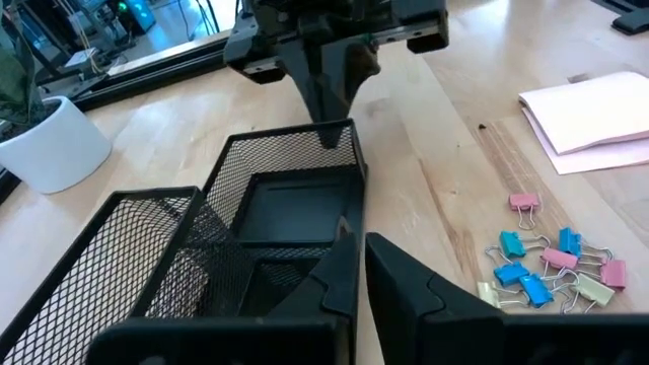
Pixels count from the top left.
Please tell me the depth of the point at x=213, y=88 as seen from the camera. In m, please.
Answer:
0.457 m
Quick check: how far is the point at x=500, y=327 from the point at x=213, y=88 in m?
Answer:
0.481 m
Is the point at x=453, y=136 at less than 0.5 m from the camera? (Y/N)
Answer:
Y
Identify the one closer to the camera: the point at x=187, y=49 or the point at x=48, y=188.
Answer:
the point at x=48, y=188
Tell me whether the point at x=477, y=221 is closer to the camera than the point at x=500, y=327. (Y/N)
Answer:
N
